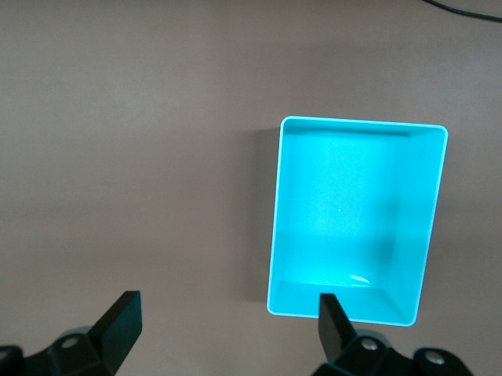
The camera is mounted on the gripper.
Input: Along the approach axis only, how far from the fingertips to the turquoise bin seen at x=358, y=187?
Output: 38.7 cm
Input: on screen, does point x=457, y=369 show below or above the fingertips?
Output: below
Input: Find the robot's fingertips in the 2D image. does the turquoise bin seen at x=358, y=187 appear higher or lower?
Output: higher
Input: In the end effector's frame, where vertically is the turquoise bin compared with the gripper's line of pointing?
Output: up: 1.8 cm
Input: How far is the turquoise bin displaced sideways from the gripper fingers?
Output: right: 20.4 cm
